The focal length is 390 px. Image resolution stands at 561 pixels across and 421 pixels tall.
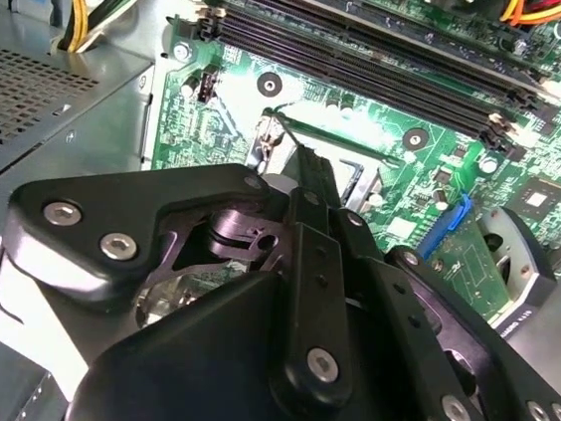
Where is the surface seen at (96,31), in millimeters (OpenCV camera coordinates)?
(-81, -79, 169)

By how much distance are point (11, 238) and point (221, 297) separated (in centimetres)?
3.9

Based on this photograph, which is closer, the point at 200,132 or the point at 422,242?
the point at 200,132

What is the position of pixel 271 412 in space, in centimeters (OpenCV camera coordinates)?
(-0.1, 3.1, 6.1)

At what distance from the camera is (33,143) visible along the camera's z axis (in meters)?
0.12

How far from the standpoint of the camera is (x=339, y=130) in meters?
0.20

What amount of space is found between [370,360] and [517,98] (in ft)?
0.46

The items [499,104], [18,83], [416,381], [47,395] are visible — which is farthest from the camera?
[47,395]

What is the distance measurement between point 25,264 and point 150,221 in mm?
23

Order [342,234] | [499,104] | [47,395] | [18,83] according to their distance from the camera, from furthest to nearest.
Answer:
1. [47,395]
2. [499,104]
3. [18,83]
4. [342,234]

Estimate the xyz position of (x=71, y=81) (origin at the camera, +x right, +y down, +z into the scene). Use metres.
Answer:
(-0.085, -0.053, 0.157)

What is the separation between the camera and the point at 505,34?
14.0 cm

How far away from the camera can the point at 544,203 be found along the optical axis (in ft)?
0.66

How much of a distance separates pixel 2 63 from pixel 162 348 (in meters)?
0.15

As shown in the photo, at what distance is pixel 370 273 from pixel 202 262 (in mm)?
49

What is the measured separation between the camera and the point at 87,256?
67mm

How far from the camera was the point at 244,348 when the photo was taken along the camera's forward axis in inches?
2.74

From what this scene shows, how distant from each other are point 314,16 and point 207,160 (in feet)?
0.31

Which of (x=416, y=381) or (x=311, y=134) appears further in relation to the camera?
(x=311, y=134)

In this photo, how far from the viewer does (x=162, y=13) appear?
181 mm

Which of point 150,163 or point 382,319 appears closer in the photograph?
point 382,319

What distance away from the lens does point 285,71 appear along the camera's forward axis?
181 millimetres

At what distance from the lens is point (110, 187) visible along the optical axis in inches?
3.35
